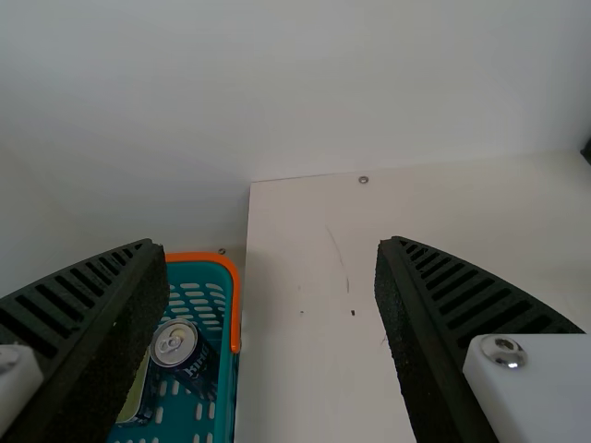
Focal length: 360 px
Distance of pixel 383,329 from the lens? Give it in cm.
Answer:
38.9 cm
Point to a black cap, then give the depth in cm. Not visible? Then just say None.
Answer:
None
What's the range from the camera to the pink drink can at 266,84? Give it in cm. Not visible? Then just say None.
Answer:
None
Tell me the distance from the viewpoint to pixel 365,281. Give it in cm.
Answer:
42.7 cm
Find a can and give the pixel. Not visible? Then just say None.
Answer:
185,355
